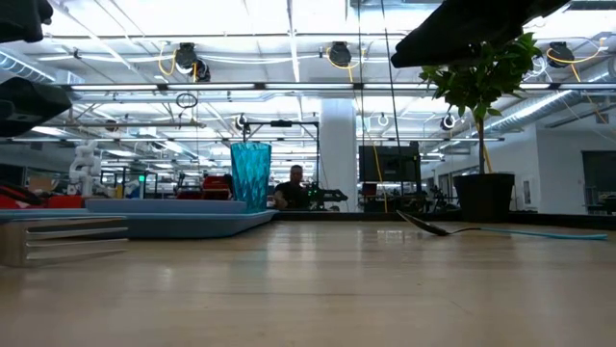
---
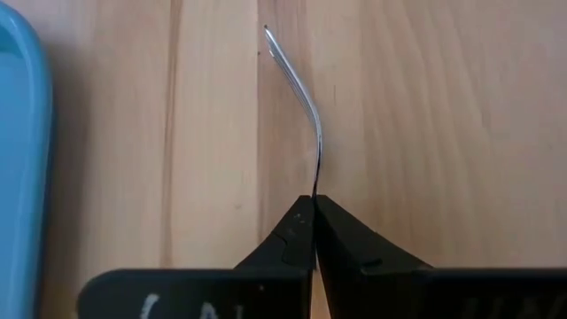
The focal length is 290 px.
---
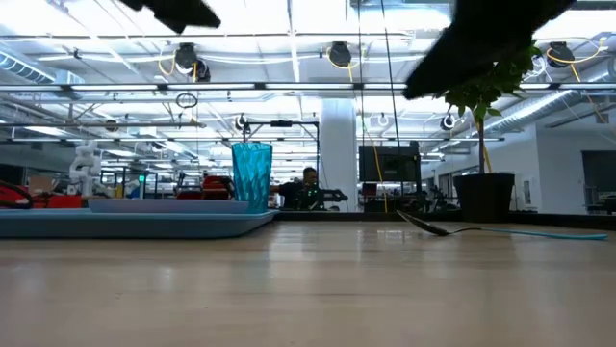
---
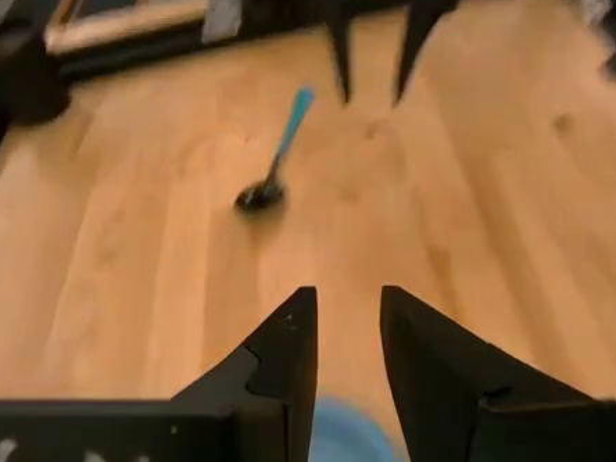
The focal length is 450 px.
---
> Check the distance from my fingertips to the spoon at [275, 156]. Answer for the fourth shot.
around 361 millimeters
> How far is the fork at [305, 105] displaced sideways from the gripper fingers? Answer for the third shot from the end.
1 millimeter left
